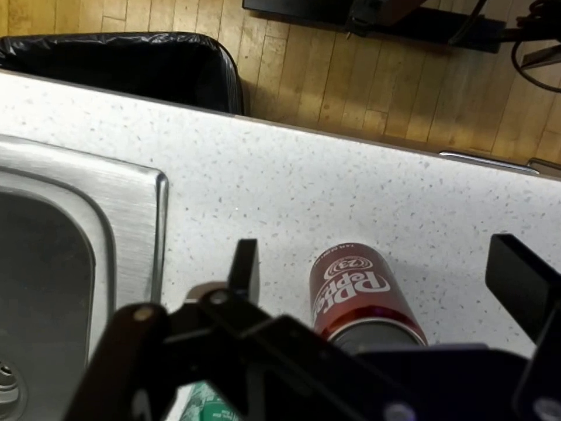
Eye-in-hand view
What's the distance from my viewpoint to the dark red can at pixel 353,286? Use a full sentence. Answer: The camera depth at the dark red can at pixel 353,286 is 0.228 m.
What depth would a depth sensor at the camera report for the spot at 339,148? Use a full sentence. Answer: The spot at 339,148 appears at a camera distance of 0.279 m.
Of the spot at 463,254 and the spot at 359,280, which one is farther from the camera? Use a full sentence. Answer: Between the spot at 359,280 and the spot at 463,254, the greater distance from the camera belongs to the spot at 463,254.
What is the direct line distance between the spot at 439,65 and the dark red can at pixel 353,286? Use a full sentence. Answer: Taking depth into account, the spot at 439,65 and the dark red can at pixel 353,286 are 0.997 m apart.
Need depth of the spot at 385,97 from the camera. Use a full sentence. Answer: From where the picture was taken, the spot at 385,97 is about 1.093 m away.
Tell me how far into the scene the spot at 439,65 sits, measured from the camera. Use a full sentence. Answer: Looking through the camera, the spot at 439,65 is about 1.062 m away.
